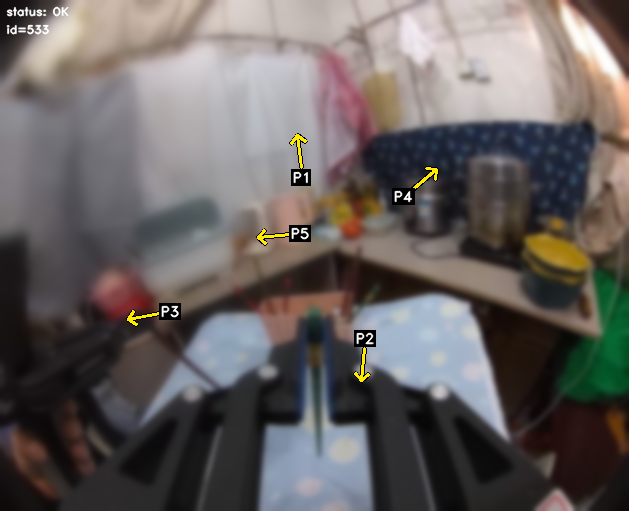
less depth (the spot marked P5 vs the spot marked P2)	the spot marked P2
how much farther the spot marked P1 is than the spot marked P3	109.5 cm
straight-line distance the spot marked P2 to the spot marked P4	135.4 cm
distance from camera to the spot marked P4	113.5 cm
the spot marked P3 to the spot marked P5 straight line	98.6 cm
